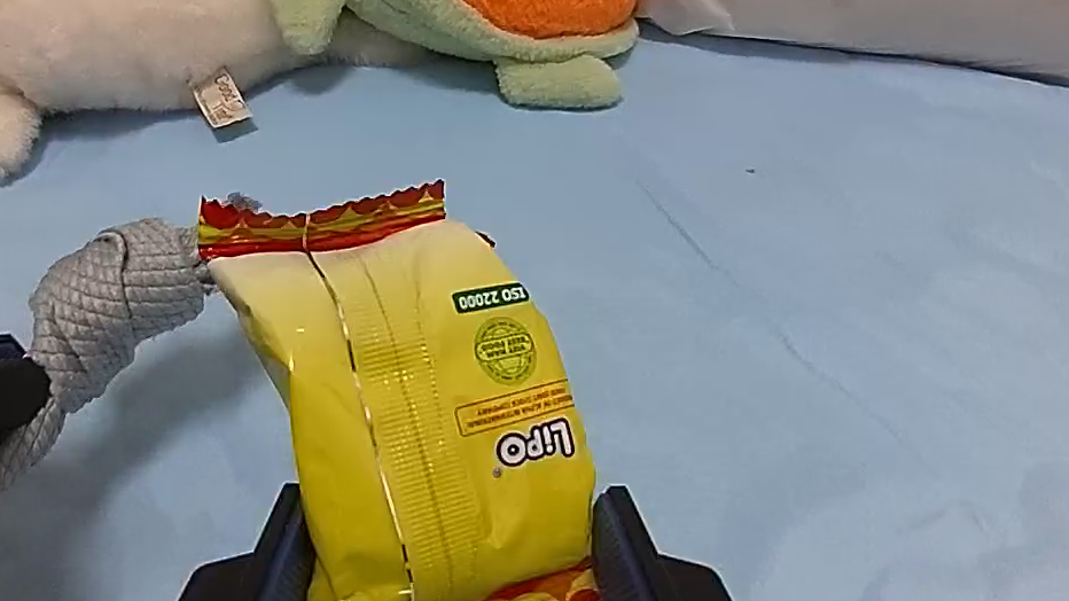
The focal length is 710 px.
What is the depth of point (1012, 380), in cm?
21.7
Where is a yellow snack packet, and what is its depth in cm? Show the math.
Location: (445, 473)
Edges: (293, 442), (564, 376)
Span in pixels = sqrt((564 - 293)^2 + (442 - 376)^2) = 279 px
Real span ≈ 4.6 cm
Distance from the camera = focal length * real span / span in pixels = 710 * 4.6 / 279 = 11.7 cm
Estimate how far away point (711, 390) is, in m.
0.223
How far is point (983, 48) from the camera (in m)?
0.337
